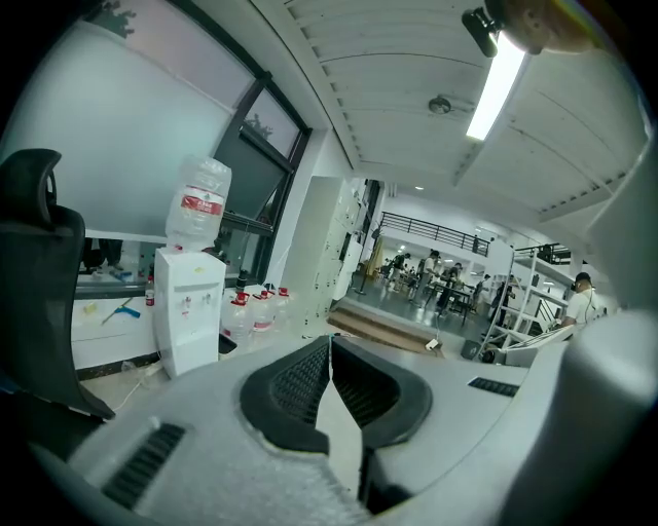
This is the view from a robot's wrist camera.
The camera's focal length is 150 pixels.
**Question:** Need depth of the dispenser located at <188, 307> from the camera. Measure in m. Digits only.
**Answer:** 0.59

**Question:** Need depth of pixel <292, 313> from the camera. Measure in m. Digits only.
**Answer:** 1.68

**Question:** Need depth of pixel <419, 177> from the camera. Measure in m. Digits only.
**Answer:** 2.33

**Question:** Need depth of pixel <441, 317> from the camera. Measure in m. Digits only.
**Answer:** 2.92

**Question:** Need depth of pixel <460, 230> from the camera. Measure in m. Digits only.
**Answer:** 5.96

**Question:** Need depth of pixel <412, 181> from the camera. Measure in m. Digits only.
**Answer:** 2.38

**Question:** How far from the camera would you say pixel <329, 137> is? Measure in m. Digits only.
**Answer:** 1.76

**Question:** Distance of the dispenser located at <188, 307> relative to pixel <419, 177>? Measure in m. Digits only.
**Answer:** 3.35

